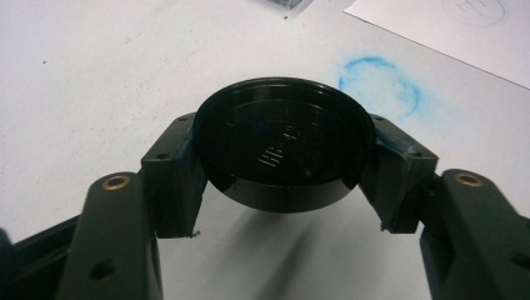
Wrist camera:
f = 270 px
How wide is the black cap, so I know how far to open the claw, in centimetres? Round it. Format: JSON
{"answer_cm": 6}
